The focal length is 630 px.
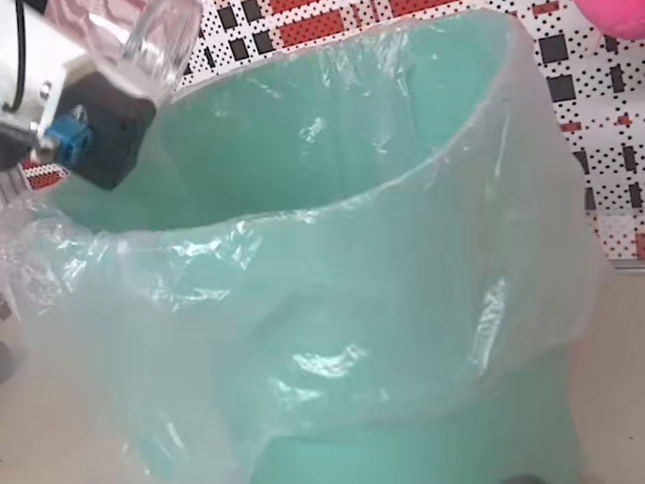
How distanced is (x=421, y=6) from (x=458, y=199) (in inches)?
16.31

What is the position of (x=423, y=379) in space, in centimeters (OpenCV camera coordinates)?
(3.0, 4.1, 22.5)

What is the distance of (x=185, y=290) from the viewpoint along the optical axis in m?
0.211

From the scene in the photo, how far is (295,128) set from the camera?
1.368ft

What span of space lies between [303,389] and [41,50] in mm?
149

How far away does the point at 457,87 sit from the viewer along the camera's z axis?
1.169ft

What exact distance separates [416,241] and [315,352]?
0.159 feet

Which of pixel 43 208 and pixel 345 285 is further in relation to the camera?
pixel 43 208

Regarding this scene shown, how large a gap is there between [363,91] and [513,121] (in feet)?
0.574

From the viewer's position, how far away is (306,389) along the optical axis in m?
0.226

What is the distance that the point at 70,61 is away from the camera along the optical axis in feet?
0.718

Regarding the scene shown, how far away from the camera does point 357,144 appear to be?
410mm

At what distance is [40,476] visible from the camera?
0.541m

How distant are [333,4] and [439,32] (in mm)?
282

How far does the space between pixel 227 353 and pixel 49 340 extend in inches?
3.20

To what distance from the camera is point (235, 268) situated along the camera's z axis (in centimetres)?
20.5

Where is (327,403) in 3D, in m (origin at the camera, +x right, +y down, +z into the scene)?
(-0.001, 0.050, 0.227)

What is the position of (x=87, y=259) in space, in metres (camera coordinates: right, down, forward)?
(-0.086, 0.006, 0.220)

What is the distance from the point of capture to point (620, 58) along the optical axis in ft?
1.821
